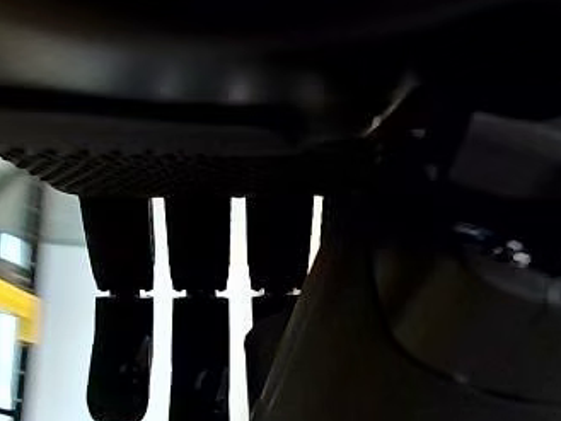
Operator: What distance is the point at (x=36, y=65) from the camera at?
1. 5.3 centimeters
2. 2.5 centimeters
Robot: 1
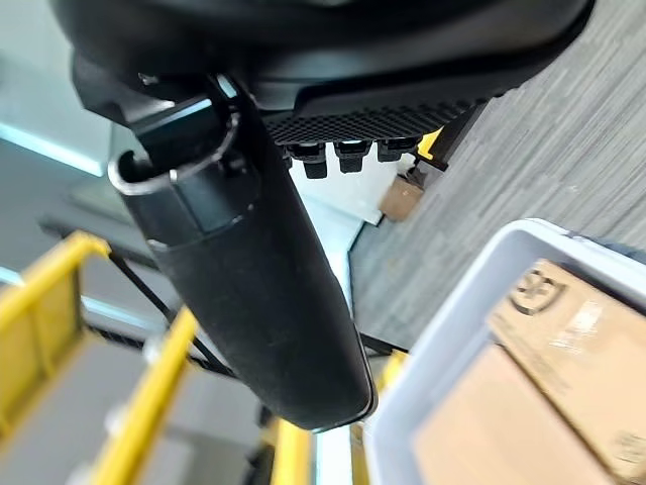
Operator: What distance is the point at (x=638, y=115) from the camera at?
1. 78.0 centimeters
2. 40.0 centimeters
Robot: 1
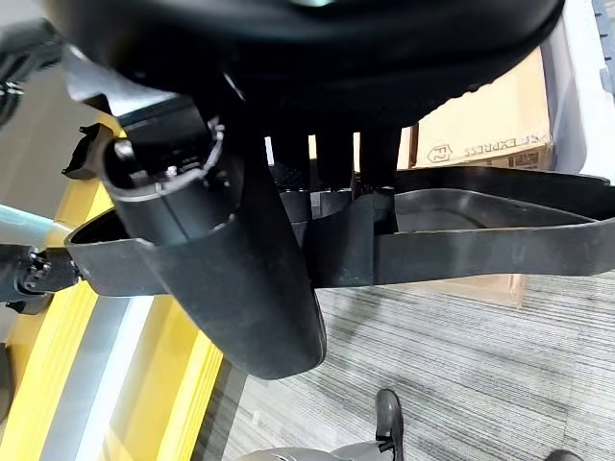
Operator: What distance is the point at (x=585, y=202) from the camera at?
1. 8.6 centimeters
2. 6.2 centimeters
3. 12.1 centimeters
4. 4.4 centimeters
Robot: 3
